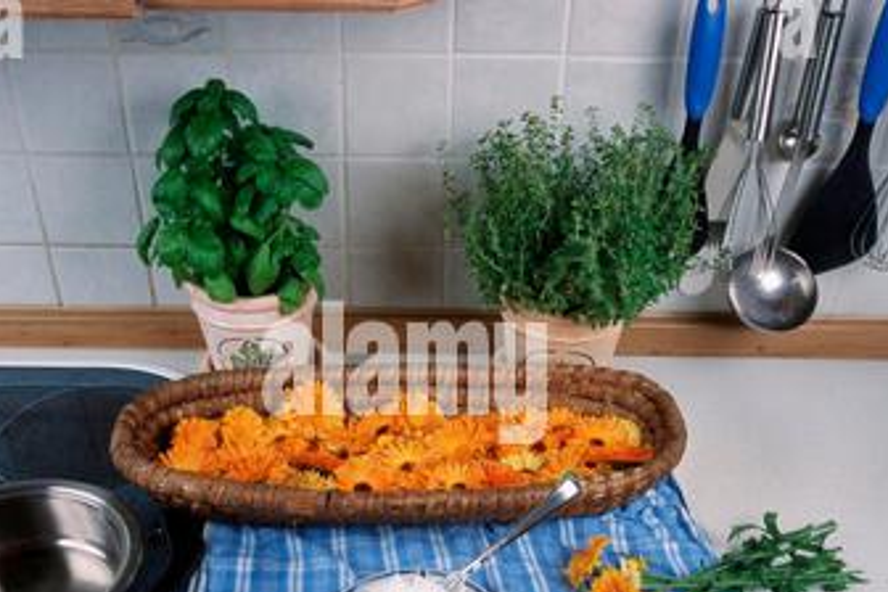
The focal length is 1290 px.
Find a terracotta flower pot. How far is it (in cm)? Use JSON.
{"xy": [255, 331], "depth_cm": 121.4}
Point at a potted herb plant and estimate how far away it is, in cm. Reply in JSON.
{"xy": [239, 228], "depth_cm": 116.1}
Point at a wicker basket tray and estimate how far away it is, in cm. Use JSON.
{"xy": [387, 508], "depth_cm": 108.9}
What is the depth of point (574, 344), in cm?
122.8
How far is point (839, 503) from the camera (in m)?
1.196
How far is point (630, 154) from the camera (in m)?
1.178
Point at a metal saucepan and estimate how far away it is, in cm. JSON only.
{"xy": [14, 577], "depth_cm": 110.3}
